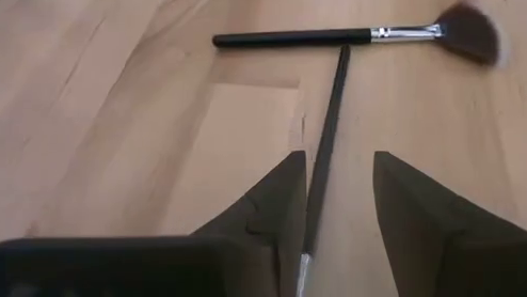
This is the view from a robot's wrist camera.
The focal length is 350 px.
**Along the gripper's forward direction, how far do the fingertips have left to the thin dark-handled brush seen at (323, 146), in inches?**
1.4

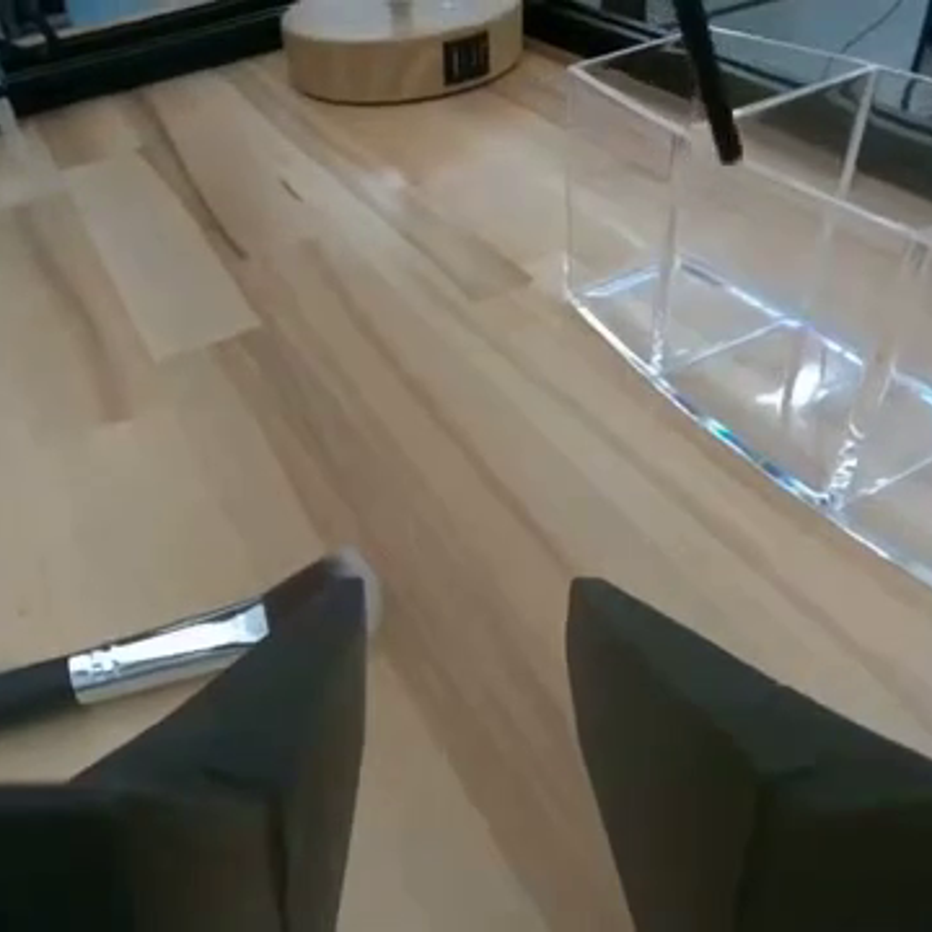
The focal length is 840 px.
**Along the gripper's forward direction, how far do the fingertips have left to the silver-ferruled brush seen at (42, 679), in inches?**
2.6

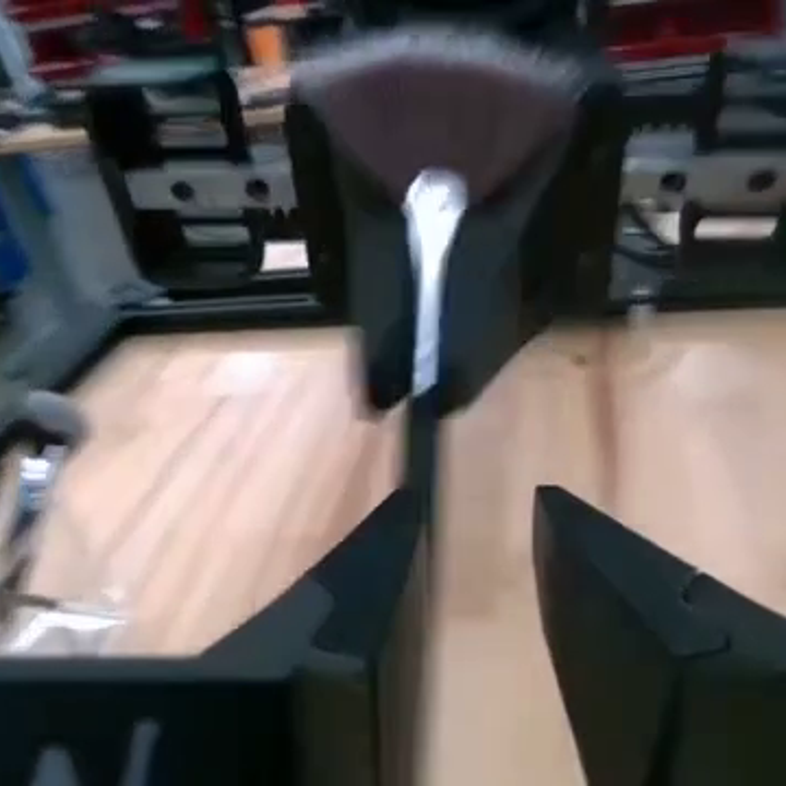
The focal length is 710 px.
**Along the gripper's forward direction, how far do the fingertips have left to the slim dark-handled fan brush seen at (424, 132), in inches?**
2.5

